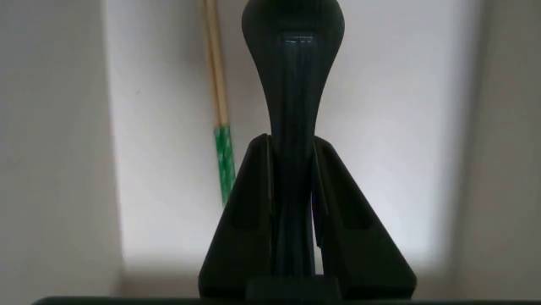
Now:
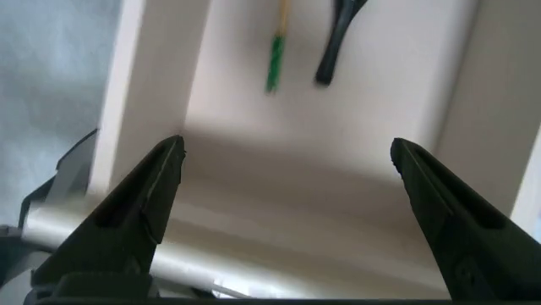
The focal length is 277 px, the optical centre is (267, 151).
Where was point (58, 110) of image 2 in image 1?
out of view
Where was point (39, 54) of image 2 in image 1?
out of view
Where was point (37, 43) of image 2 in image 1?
out of view
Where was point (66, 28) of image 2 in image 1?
out of view
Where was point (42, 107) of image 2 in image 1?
out of view
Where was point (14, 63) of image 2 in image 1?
out of view
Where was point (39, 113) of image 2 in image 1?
out of view
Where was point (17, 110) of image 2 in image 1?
out of view
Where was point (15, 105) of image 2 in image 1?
out of view
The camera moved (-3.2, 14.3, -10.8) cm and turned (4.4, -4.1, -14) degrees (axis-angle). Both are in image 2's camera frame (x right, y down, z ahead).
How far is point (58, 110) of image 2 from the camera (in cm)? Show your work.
In image 1: out of view, so can't triangulate
Depth by eye ≈ 80.2 cm
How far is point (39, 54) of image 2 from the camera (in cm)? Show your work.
In image 1: out of view, so can't triangulate
Depth by eye ≈ 79.9 cm
